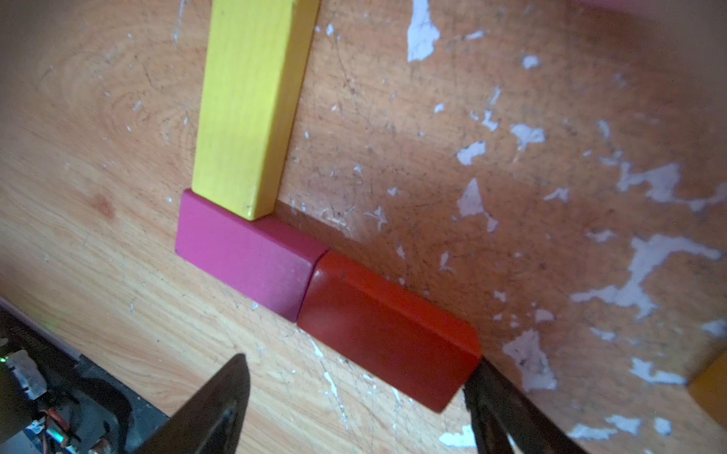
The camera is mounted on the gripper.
is the spot at [382, 258] behind the spot at [77, 215] depth-wise
Yes or no?
=> no
is the spot at [652, 66] behind the spot at [217, 265] depth-wise
Yes or no?
=> no
Need depth of the spot at [371, 88] from the camera. No need to be exact. Use a full sentence.
=> The spot at [371, 88] appears at a camera distance of 9 cm.
From where this photo was taken, how far away is the red block near [389, 334]? No need to be exact. Use a full sentence.
=> Seen from the camera, the red block near [389, 334] lies at a depth of 9 cm.
Estimate the distance that separates the spot at [652, 66] and the red block near [389, 334]. No need to be exact. Use a full sentence.
=> The real-world distance between the spot at [652, 66] and the red block near [389, 334] is approximately 10 cm.
Tell me the distance between the spot at [382, 258] and the spot at [217, 265]. No need to be exact. Use a full sentence.
=> Between the spot at [382, 258] and the spot at [217, 265], the distance is 7 cm.
Report the depth value at the spot at [282, 107]. No need to be exact. Use a full sentence.
=> The depth at the spot at [282, 107] is 9 cm.
